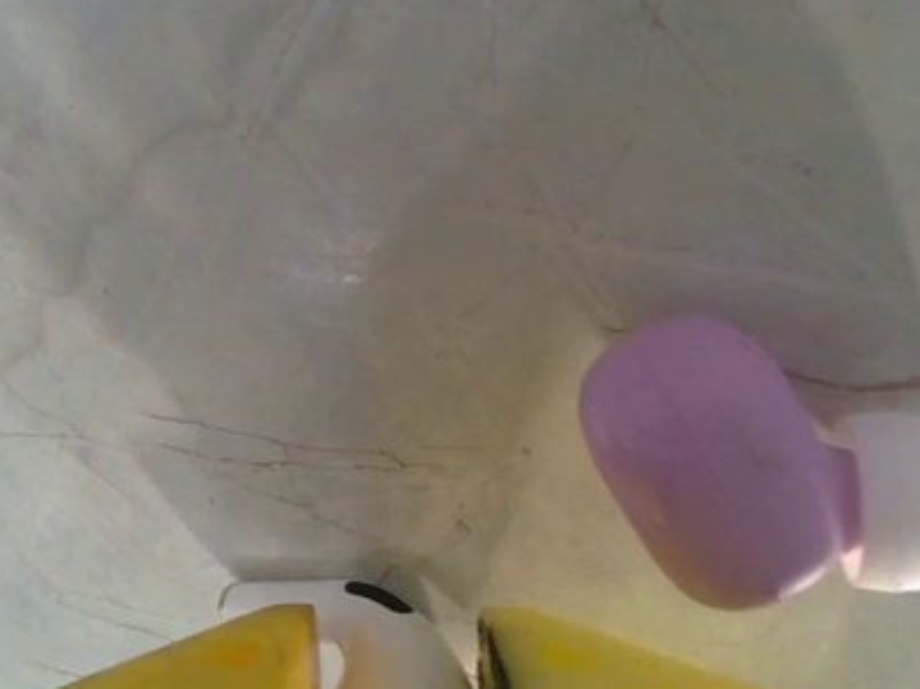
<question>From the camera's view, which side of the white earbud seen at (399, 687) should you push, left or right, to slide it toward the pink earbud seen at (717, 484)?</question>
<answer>left</answer>
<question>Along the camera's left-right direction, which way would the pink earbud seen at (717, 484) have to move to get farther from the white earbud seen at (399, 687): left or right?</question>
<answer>right</answer>
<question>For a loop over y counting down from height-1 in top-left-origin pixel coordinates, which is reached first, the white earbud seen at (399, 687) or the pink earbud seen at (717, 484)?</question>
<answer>the white earbud</answer>
